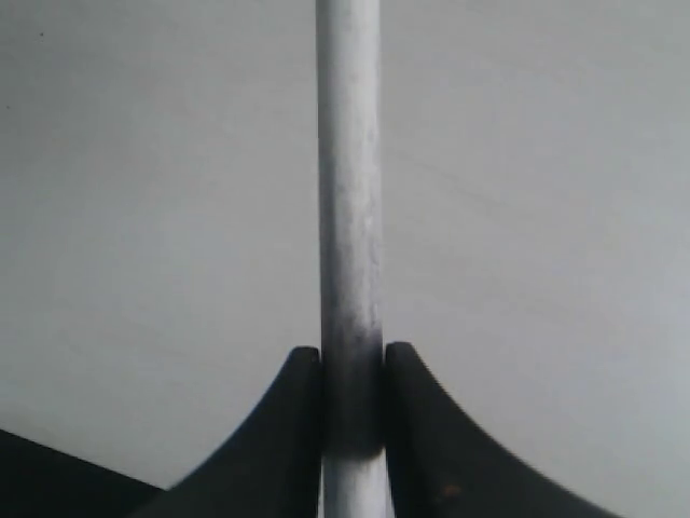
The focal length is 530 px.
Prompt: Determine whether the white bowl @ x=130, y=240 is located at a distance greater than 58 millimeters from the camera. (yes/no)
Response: I can't answer that: there isn't a white bowl in the photo.

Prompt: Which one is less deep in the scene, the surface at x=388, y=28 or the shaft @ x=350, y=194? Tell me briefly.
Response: It looks like the shaft @ x=350, y=194 is nearer.

